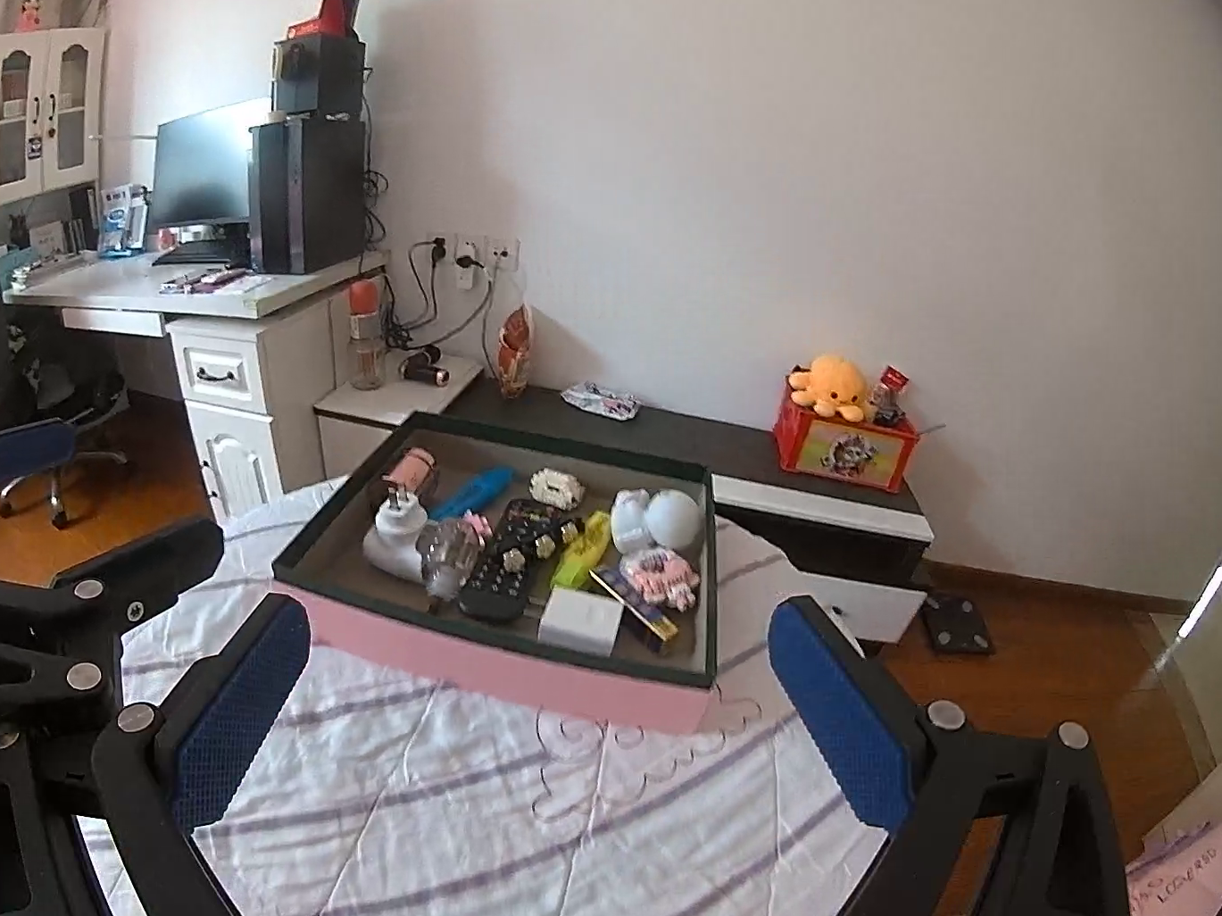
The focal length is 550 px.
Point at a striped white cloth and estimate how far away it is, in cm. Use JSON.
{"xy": [413, 834], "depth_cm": 22.7}
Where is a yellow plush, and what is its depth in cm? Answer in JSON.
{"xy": [830, 387], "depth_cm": 109.2}
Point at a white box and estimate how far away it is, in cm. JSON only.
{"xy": [577, 620], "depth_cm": 34.2}
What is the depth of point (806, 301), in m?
1.201
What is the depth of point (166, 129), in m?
1.220
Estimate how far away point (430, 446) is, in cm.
51.6
